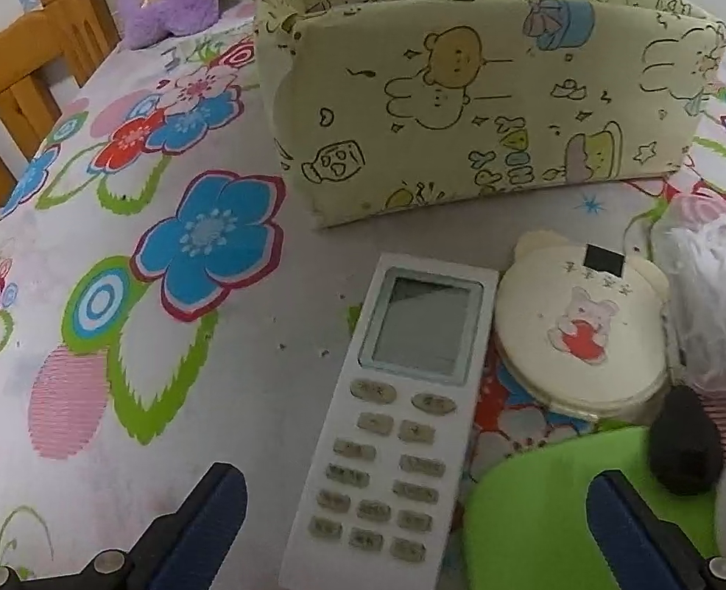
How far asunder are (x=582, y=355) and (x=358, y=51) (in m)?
0.127

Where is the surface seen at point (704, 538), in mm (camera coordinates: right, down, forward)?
(109, 77, 99)

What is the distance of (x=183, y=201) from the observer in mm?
234

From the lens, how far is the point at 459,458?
4.81 inches

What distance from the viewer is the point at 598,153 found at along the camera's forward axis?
0.589 feet

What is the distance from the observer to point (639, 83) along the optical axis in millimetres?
146

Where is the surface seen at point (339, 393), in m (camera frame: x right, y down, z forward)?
(-0.007, 0.031, 0.139)

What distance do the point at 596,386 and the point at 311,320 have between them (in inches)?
4.30

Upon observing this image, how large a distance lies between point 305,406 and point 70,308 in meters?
0.148

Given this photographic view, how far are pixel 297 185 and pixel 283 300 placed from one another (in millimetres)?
47

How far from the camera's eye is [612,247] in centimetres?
18.0

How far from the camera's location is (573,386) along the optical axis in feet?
0.453

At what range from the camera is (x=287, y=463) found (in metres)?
0.146

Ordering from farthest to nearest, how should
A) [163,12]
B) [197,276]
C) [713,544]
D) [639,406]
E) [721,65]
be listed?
[163,12], [721,65], [197,276], [639,406], [713,544]

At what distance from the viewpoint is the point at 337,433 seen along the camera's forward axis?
0.131m

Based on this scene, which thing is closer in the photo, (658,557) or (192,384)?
(658,557)

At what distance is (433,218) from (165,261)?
130mm

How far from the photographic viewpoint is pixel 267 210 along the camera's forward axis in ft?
0.713

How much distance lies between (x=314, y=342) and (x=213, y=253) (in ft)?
0.241

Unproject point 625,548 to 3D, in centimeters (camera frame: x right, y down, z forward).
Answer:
(5.6, 5.4, 7.5)

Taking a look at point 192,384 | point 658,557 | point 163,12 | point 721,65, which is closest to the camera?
point 658,557

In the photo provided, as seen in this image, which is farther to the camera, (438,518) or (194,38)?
(194,38)

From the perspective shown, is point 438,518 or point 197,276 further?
point 197,276
